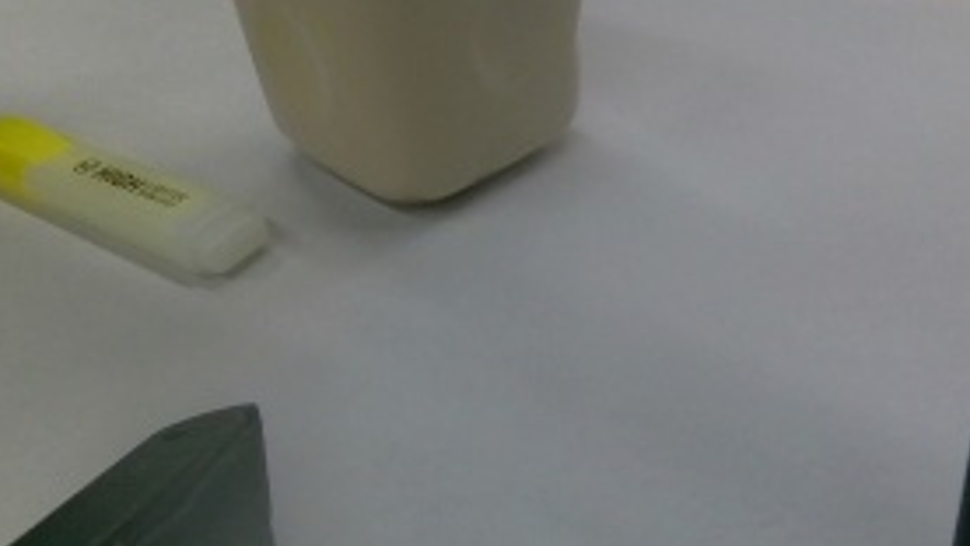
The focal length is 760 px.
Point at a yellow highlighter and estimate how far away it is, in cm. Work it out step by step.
Pixel: (138, 208)
Edges: (93, 237), (124, 159)
Size in the image = √((124 − 93)² + (237 − 159)²) = 84 px
Real size ≈ 2.5 cm
Distance = focal length × real size ÷ size in the image = 760 × 2.5 ÷ 84 = 22.6 cm
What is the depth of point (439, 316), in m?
0.193
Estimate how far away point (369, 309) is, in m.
0.196
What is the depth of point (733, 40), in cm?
30.2
